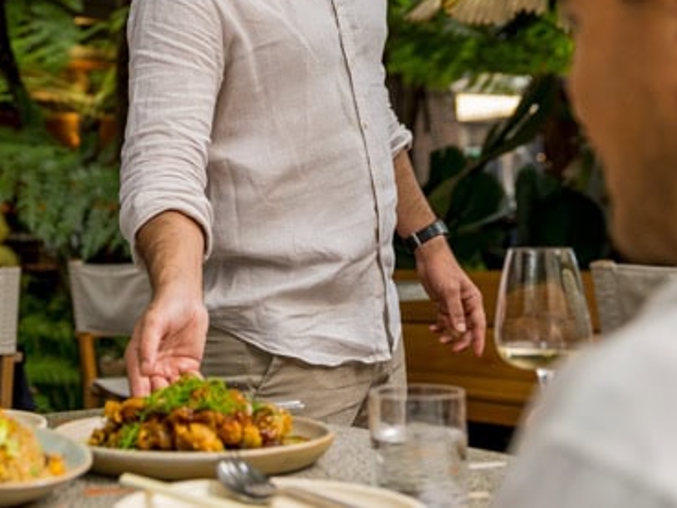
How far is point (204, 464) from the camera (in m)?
1.549
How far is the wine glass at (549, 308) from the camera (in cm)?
166.6
